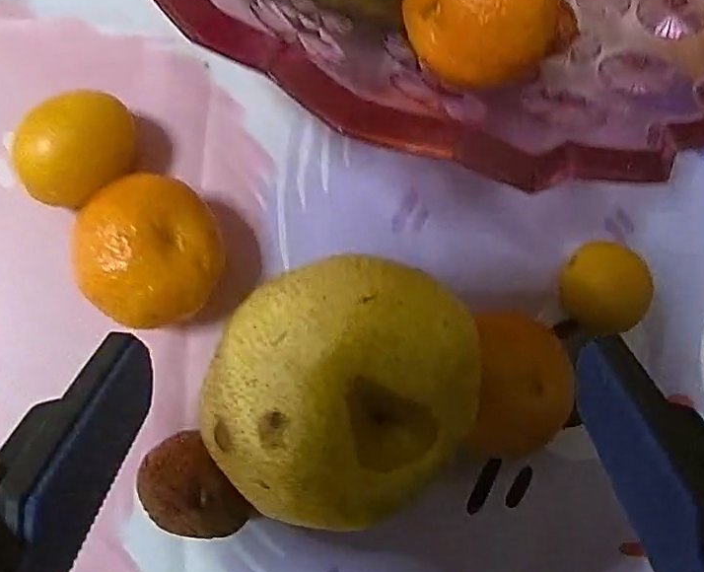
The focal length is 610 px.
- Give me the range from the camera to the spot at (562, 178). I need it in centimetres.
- The spot at (562, 178) sits about 13.9 cm away.
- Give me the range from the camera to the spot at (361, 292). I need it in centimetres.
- The spot at (361, 292) sits about 13.1 cm away.
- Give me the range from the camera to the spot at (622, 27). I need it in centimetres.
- The spot at (622, 27) sits about 20.1 cm away.
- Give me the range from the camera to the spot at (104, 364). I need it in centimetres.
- The spot at (104, 364) sits about 9.9 cm away.
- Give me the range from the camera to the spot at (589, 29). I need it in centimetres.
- The spot at (589, 29) sits about 20.6 cm away.
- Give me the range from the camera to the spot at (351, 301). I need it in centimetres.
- The spot at (351, 301) sits about 13.1 cm away.
